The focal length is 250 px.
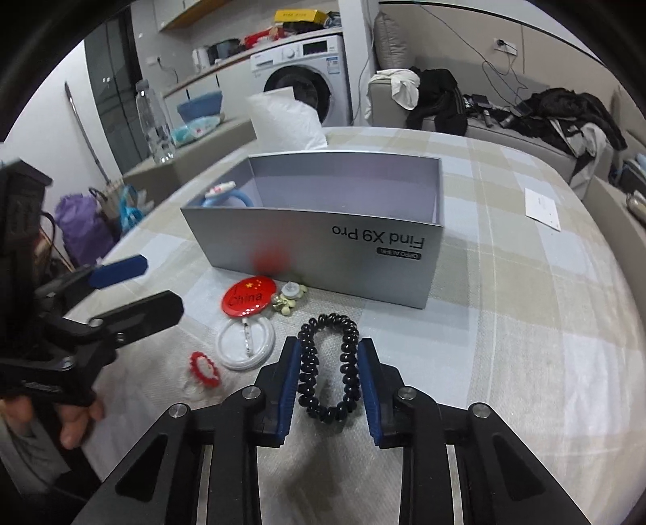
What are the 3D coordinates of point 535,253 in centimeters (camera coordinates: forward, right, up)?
(16.6, 18.3, 2.4)

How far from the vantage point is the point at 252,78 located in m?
1.139

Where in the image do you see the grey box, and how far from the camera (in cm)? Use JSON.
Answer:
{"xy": [323, 246], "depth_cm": 13.8}

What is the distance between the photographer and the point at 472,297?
149 millimetres

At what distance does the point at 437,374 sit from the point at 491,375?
0.111 feet

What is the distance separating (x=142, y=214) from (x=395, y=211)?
413mm

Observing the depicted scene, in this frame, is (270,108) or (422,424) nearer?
(422,424)

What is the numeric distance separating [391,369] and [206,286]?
161mm

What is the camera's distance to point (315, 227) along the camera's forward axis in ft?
0.423

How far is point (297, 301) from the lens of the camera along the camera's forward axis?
0.544ft

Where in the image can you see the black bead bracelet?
(328,365)

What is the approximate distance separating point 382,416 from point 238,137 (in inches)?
25.78

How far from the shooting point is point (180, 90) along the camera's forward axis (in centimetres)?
134.4

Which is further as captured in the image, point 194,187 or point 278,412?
point 194,187

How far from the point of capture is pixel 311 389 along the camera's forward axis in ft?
0.382

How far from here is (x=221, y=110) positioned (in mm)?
1414

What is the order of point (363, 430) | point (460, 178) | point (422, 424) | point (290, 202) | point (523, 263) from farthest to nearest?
point (460, 178), point (290, 202), point (523, 263), point (363, 430), point (422, 424)

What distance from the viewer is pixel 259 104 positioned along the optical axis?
351 mm

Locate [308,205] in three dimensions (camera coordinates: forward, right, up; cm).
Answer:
(23.6, -2.2, 7.3)
